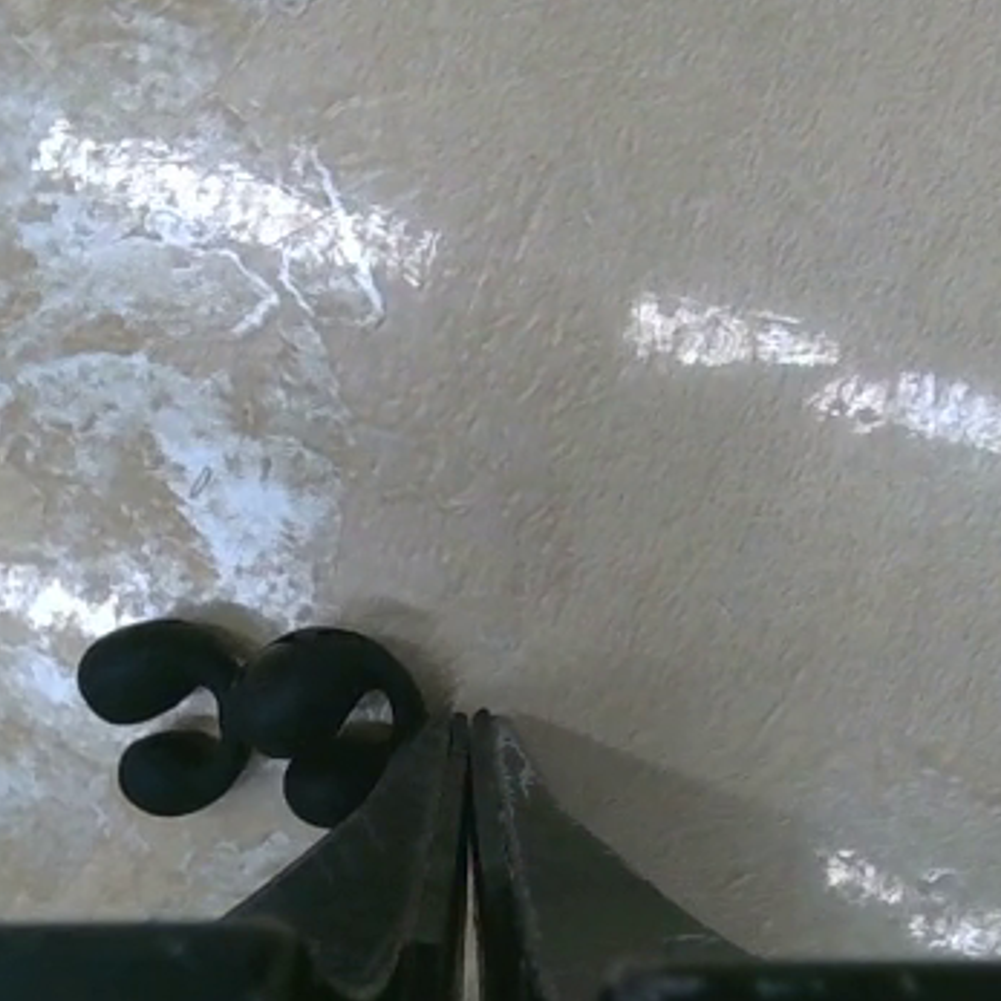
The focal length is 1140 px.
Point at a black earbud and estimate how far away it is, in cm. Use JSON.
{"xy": [139, 670], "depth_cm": 15.0}
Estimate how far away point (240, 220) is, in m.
0.15
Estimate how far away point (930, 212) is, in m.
0.13
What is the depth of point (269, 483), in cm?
15.3
